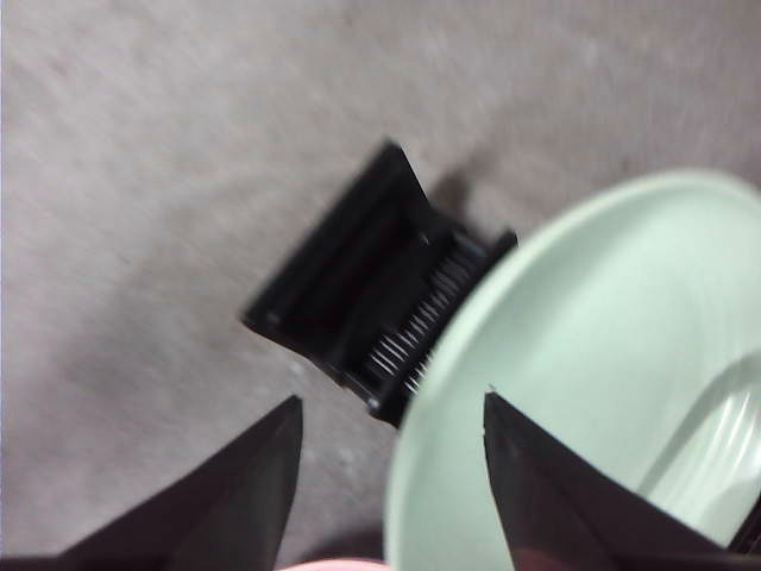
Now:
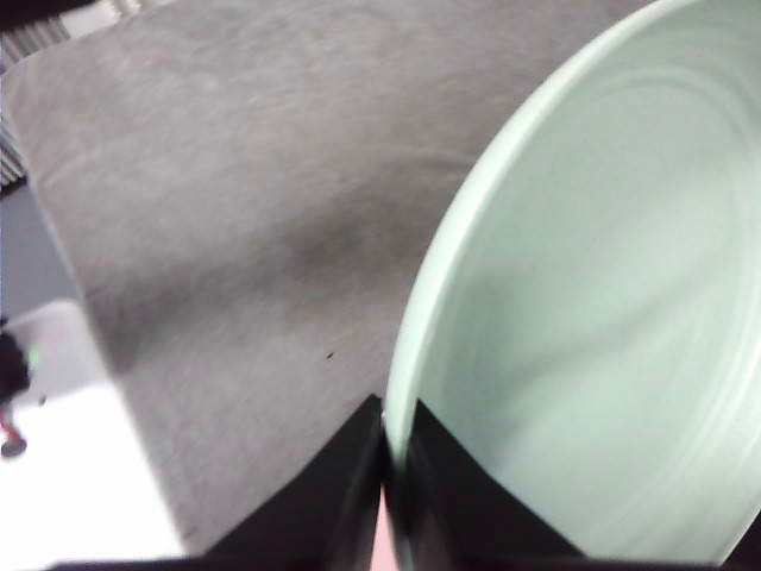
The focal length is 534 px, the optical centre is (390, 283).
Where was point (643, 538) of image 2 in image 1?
out of view
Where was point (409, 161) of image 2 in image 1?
[194, 199]
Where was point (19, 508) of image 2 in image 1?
out of view
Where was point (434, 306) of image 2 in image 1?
moved
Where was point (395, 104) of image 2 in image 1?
[161, 123]
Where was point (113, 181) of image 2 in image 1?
out of view
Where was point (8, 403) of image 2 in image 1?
out of view
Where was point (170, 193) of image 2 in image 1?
out of view
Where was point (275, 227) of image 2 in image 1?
[54, 361]
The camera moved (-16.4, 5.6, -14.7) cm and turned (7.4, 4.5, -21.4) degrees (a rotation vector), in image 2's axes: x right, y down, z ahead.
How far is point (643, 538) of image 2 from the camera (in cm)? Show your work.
Match in image 1: out of view, so can't triangulate
Depth: about 19.0 cm
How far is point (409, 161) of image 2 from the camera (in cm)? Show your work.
Match in image 1: (194, 199)
Lens distortion: small
With the camera's turn undone = (194, 199) rotated by (-7.4, -4.5, 21.4) degrees = (183, 192)
Parallax in x = 183 - 409 = -226 px
Pixels from centre = 183 - 390 = -207 px
Depth = (focal length * move right - pixels from centre * move ahead) / parallax = (534 * (-16.4) - (-207) * (-14.7)) / (-226) = (-8757.6 - 3042.9) / (-226) = -11800.5 / (-226) = 52.2 cm
